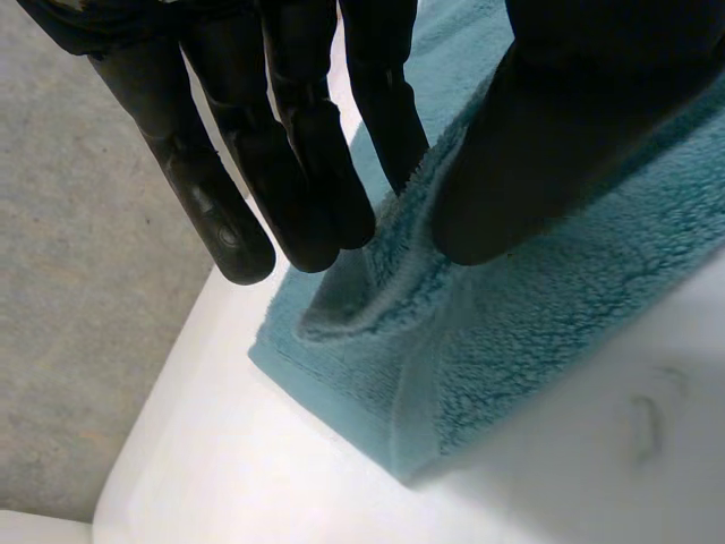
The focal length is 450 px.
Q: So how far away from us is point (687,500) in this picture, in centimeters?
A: About 9.4 centimeters.
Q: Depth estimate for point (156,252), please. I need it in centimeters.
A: About 57.7 centimeters.
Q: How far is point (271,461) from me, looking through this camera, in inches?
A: About 9.7 inches.
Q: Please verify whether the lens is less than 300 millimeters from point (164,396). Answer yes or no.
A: No.
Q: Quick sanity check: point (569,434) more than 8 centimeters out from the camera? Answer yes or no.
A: Yes.
